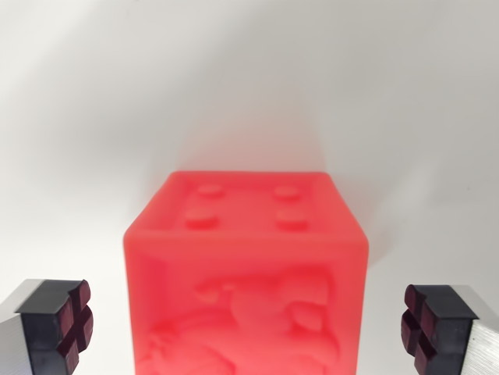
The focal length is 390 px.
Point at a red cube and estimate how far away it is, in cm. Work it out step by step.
Position in the image: (246, 262)
Endpoints: (128, 273), (365, 273)
Span in the image = 365 - 128 = 237 px
Physical span: about 5.3 cm
Depth = focal length * physical span / span in the image = 390 * 5.3 / 237 = 8.7 cm
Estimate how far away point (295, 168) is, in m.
0.133
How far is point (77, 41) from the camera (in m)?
0.121
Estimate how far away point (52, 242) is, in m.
0.141
